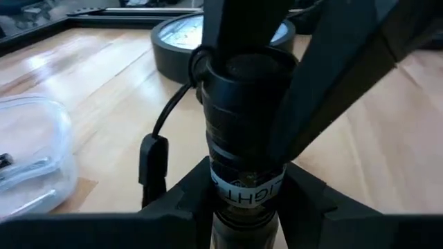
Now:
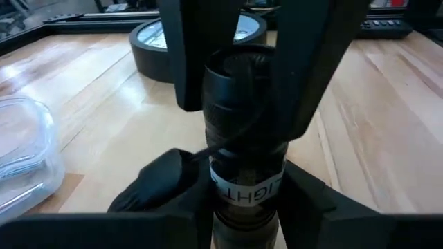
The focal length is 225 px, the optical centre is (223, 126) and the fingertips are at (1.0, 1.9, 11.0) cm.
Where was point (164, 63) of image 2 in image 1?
[184, 63]
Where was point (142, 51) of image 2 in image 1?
[161, 50]
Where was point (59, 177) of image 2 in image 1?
[72, 183]
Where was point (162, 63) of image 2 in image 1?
[180, 63]
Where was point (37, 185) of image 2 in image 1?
[49, 191]
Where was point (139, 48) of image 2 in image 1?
[159, 46]
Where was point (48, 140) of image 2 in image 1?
[62, 142]
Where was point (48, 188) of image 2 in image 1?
[59, 195]
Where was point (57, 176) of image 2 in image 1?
[69, 181]
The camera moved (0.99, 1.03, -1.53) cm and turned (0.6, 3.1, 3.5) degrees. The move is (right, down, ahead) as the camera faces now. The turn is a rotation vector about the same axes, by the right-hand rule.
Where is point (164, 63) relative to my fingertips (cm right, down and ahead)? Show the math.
In image 1: (184, 63)
Lens distortion: small
With the camera's turn undone = (184, 63) rotated by (-0.6, -3.1, -3.5) degrees = (168, 68)
Parallax in y = 68 - 63 = 5 px, too small to triangulate
Depth: about 26.9 cm
Right of the camera = (x - centre x) * depth / focal length = (164 - 223) * 26.9 / 225 = -7.1 cm
Down from the camera = (y - centre y) * depth / focal length = (63 - 126) * 26.9 / 225 = -7.5 cm
Offset = (right, down, depth) - fingertips = (-7.1, -7.5, 26.9) - (1.0, 1.9, 11.0) = (-8.1, -9.4, 15.9) cm
Between the fingers? no
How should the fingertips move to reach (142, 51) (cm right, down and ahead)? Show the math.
In image 1: (161, 50)
Lens distortion: small
With the camera's turn undone = (161, 50) rotated by (-0.6, -3.1, -3.5) degrees = (143, 56)
Parallax in y = 56 - 51 = 5 px, too small to triangulate
Depth: about 27.6 cm
Right of the camera = (x - centre x) * depth / focal length = (142 - 223) * 27.6 / 225 = -9.9 cm
Down from the camera = (y - centre y) * depth / focal length = (51 - 126) * 27.6 / 225 = -9.2 cm
Offset = (right, down, depth) - fingertips = (-9.9, -9.2, 27.6) - (1.0, 1.9, 11.0) = (-10.9, -11.1, 16.6) cm
Between the fingers? no
